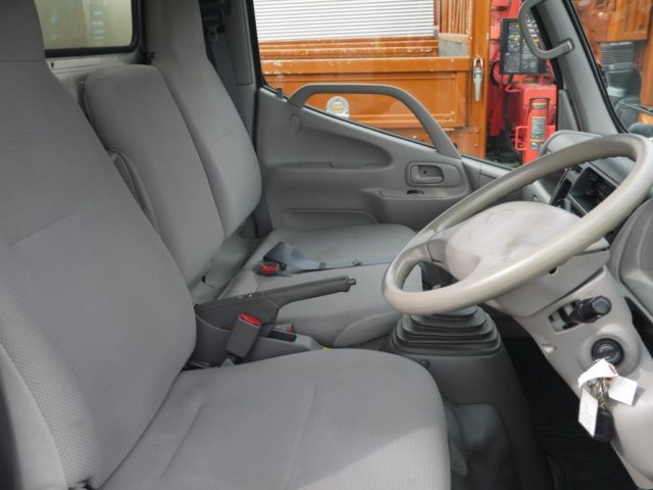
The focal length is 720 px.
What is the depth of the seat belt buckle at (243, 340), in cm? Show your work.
Opposite edges: (252, 315), (234, 362)
Real size ≈ 8.9 cm
Size in the image = sqrt((252 - 234)^2 + (362 - 315)^2) = 50 px
Depth = focal length * real size / size in the image = 720 * 8.9 / 50 = 128.2 cm
